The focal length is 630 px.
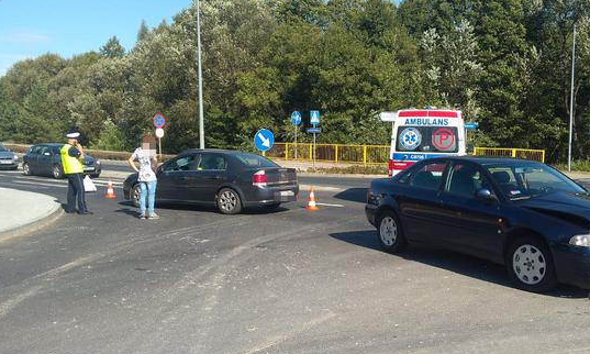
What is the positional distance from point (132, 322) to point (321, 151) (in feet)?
110

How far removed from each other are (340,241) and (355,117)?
104ft

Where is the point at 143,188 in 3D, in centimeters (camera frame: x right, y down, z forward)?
(-318, 24, 1333)

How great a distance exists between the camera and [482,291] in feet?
23.3

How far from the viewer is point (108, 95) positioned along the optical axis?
224 ft

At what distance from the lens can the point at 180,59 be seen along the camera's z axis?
49.7 meters

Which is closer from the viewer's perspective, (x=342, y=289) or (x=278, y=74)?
(x=342, y=289)

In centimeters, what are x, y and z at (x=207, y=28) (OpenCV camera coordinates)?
(-682, -1156, 4960)

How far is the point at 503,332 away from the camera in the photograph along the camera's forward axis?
18.4 ft

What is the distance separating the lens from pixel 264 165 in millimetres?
14469

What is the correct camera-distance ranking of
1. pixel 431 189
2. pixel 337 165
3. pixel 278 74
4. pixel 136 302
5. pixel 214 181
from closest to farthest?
1. pixel 136 302
2. pixel 431 189
3. pixel 214 181
4. pixel 337 165
5. pixel 278 74

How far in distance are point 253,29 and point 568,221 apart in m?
43.8

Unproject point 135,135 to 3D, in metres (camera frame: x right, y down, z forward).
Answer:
(-14.67, -3.79, 58.75)

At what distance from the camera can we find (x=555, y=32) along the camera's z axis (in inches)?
1765

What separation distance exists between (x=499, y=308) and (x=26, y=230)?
9.26 meters

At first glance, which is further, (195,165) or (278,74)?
(278,74)

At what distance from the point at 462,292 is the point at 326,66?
36.3 m

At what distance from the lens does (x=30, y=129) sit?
76.6m

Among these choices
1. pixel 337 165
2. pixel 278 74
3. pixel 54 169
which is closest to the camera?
pixel 54 169

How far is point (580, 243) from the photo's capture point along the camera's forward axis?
6512 millimetres

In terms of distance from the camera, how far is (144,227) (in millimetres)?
12523

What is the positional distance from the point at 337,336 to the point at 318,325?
14.5 inches

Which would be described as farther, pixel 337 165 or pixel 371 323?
pixel 337 165
